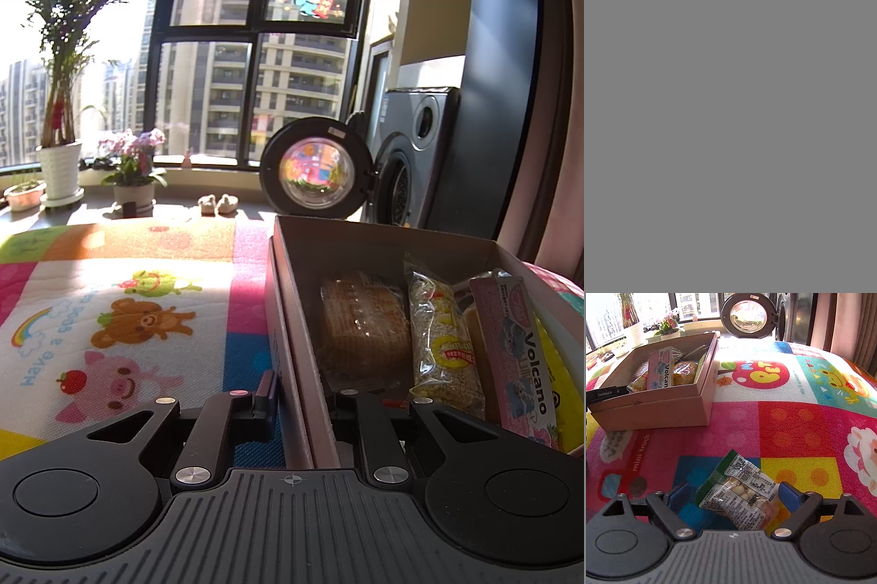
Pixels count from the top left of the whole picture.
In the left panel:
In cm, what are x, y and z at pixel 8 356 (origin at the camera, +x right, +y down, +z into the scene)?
(-17.9, 3.9, 15.5)

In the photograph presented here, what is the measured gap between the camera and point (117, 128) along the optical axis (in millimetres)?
2343

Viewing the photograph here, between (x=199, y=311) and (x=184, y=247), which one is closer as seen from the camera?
(x=199, y=311)

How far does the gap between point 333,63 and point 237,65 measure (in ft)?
2.200

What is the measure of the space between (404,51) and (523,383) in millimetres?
1502

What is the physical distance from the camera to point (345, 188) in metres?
1.384

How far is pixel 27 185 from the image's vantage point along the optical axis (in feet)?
5.613

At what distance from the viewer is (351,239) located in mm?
251

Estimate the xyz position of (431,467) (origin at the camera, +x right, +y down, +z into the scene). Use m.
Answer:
(0.034, 0.043, 0.070)

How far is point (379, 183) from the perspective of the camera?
126.7 centimetres

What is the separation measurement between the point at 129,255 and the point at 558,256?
729 mm

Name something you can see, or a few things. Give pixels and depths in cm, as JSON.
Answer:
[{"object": "pink packet", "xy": [516, 351], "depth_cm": 18.1}]

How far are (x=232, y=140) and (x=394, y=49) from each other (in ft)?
4.388

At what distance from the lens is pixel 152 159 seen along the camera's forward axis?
172.8cm

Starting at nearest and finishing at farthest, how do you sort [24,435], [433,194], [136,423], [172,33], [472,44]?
[136,423]
[24,435]
[472,44]
[433,194]
[172,33]

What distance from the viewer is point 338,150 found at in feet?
4.443

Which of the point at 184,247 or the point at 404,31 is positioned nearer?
the point at 184,247

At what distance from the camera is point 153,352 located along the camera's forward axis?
18.2cm
